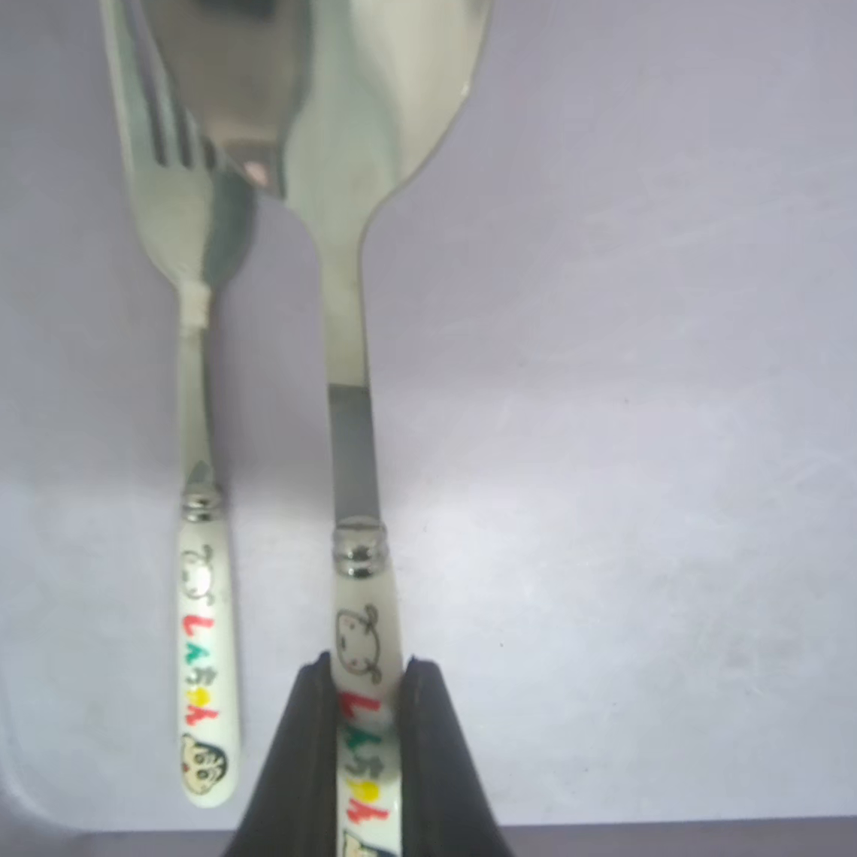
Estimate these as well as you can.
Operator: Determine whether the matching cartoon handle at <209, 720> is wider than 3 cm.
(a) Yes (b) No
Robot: b
